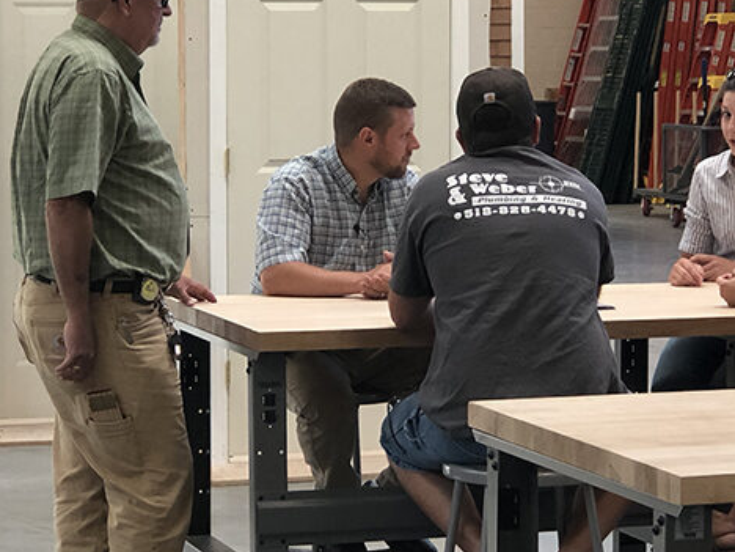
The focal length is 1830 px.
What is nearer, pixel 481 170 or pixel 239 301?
pixel 481 170

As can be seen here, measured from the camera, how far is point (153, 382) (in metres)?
4.03

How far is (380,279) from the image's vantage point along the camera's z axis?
15.2 feet

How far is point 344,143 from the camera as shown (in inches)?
188

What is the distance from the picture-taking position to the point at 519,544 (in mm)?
3326

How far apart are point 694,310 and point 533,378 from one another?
83cm

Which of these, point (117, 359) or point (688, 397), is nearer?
point (688, 397)

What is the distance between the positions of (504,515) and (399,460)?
0.95 m

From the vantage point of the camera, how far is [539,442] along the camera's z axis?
3012 millimetres

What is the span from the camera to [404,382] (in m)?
4.85

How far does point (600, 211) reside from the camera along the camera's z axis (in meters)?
4.01

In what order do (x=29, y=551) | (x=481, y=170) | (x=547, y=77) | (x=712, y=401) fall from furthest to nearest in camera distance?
(x=547, y=77), (x=29, y=551), (x=481, y=170), (x=712, y=401)

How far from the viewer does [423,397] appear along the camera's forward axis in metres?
4.03

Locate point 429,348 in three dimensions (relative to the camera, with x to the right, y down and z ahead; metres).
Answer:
(0.15, 0.18, 4.51)

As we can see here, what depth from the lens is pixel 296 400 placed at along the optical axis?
4878mm

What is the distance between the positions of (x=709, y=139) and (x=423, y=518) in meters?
11.2

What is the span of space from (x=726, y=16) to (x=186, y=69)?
442 inches

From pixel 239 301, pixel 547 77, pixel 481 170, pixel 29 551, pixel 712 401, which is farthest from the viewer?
pixel 547 77

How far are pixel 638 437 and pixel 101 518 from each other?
1.76 metres

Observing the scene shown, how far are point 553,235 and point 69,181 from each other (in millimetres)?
1019

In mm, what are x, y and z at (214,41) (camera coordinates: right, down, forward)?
(-538, -822, 6438)

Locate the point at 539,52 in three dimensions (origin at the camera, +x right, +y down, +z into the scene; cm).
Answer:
(179, -232, 1906)

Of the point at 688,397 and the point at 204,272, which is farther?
the point at 204,272
